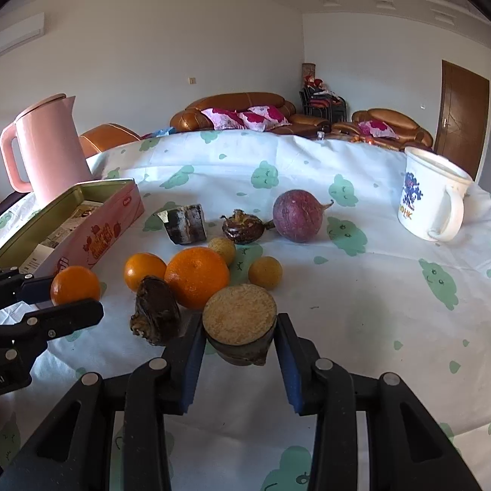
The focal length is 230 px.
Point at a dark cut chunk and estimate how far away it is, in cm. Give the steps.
Location: (186, 223)
Edges: (166, 230), (203, 220)
Size in the image = sqrt((203 - 166)^2 + (230 - 220)^2) = 38 px
Real size ≈ 3.7 cm
Depth = focal length * real size / size in the image = 230 * 3.7 / 38 = 22.4 cm
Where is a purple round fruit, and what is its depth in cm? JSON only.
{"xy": [297, 215], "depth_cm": 19.9}
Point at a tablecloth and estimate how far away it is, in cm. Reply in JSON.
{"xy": [387, 302], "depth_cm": 16.0}
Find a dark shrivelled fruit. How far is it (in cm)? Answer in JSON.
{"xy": [156, 315], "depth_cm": 12.9}
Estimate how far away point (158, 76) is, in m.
1.918
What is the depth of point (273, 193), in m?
0.307
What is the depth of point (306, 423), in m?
0.103
